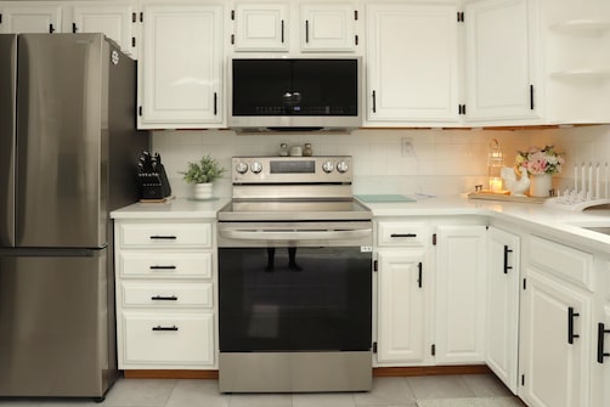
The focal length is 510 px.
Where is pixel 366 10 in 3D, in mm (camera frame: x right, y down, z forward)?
(356, -1123, 2936)

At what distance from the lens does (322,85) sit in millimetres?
2848

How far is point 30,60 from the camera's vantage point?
2.37m

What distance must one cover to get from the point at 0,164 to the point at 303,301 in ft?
5.23

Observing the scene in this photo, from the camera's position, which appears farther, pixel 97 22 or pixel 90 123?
pixel 97 22

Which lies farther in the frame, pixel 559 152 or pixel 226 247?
pixel 559 152

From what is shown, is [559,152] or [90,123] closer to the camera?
[90,123]

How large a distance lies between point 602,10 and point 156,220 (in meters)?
2.52

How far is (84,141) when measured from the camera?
2.39m

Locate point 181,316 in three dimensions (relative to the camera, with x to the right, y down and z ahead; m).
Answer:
(-0.64, 0.59, 2.63)

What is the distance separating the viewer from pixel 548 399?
6.75ft

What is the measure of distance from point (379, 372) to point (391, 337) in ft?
0.84

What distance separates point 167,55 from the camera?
2918mm

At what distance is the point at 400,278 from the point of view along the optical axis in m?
2.63

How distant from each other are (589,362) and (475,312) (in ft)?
2.99

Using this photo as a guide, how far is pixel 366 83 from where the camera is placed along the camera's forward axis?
295 cm

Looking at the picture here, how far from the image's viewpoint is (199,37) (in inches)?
115

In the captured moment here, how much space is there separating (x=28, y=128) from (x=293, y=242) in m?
1.37

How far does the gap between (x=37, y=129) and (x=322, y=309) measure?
1631 millimetres

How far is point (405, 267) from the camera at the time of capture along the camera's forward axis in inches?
104

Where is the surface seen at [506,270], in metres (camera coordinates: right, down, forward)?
(0.96, 0.32, 2.43)
